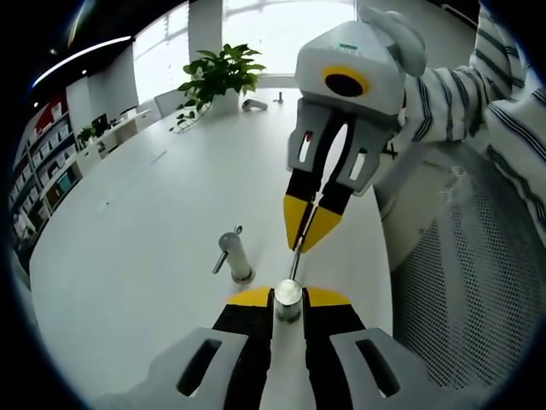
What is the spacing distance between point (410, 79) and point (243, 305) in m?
0.227

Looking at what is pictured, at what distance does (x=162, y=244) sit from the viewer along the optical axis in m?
0.215

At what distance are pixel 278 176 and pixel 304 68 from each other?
0.251 meters

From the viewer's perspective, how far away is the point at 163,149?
18.97 inches

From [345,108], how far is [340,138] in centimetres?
40.0

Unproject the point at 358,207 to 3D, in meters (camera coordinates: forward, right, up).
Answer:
(0.271, 0.116, 0.003)

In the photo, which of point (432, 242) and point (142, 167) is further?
point (142, 167)

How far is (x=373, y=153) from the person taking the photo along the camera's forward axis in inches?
4.78

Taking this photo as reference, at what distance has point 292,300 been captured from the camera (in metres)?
0.110

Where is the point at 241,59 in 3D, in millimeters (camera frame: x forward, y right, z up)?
(595, -201, 680)

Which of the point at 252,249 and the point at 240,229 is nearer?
the point at 240,229

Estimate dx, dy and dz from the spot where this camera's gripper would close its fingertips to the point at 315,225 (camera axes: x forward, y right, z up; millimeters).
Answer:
(25, 20, 45)

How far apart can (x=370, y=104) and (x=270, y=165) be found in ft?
0.930

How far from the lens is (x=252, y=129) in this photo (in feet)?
1.767

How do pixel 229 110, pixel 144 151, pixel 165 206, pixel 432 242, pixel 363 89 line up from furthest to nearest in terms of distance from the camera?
pixel 229 110 > pixel 144 151 > pixel 165 206 > pixel 432 242 > pixel 363 89

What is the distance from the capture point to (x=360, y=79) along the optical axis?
73 mm

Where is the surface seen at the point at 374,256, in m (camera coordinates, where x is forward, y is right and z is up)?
(0.205, 0.114, -0.060)

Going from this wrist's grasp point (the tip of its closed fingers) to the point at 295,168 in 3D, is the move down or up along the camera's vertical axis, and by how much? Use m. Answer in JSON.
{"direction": "up", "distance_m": 0.091}

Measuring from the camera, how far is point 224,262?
7.92 inches

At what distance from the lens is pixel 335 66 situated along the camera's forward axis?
7.1 centimetres

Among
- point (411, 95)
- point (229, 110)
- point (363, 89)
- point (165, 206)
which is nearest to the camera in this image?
point (363, 89)

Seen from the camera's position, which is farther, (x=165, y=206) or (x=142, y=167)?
(x=142, y=167)

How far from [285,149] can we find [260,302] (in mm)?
384

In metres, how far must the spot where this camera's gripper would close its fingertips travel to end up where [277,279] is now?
0.075

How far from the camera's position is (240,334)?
0.060 m

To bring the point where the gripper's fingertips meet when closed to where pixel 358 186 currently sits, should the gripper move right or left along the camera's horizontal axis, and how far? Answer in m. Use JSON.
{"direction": "right", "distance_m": 0.052}

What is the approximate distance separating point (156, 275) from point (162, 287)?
0.022 m
